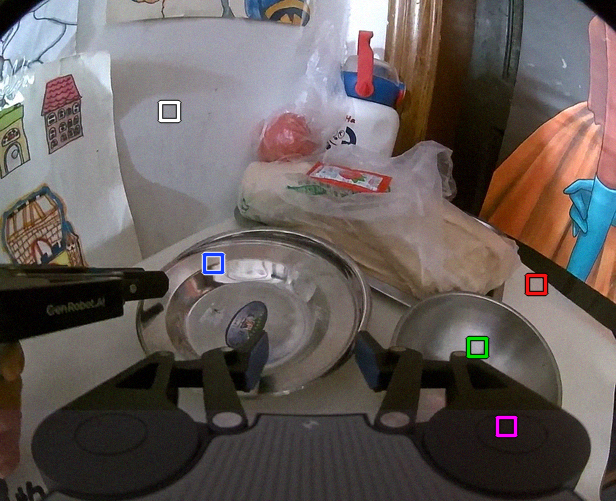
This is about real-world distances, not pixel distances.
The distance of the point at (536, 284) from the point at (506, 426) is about 0.331 m.
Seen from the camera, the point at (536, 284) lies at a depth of 0.274 m.
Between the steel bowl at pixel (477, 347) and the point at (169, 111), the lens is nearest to the steel bowl at pixel (477, 347).
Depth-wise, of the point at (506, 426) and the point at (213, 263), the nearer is the point at (506, 426).
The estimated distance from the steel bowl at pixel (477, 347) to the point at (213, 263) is 0.204 m.
